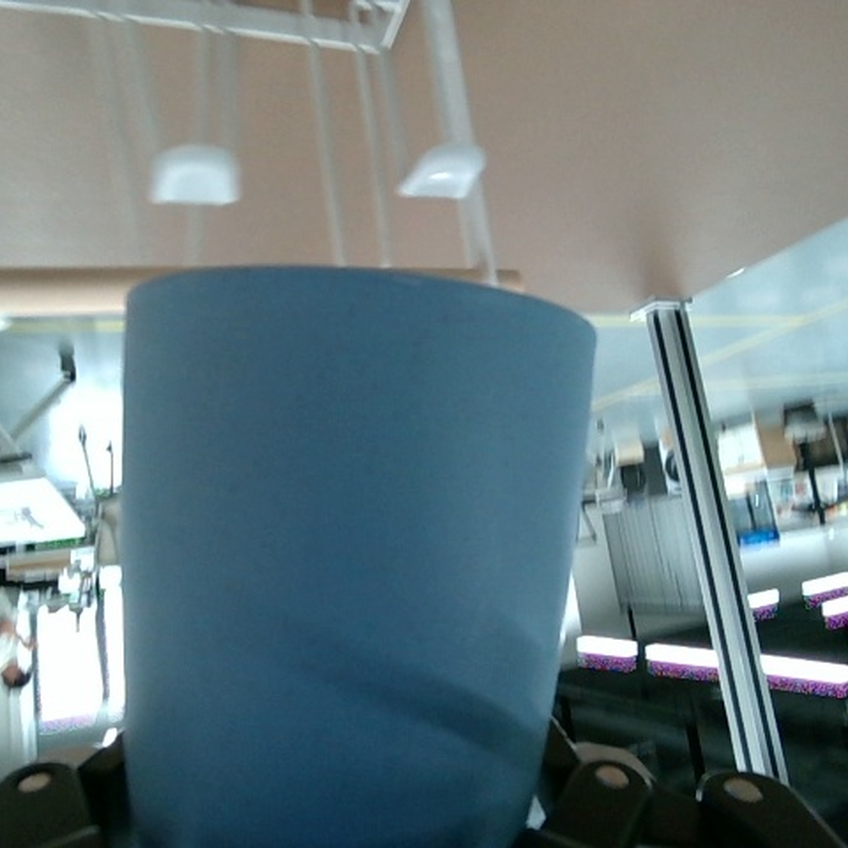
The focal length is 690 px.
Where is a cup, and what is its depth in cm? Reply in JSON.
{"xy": [359, 550], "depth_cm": 8.7}
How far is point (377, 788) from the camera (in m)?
0.091
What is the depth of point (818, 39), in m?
0.402
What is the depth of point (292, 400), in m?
0.085
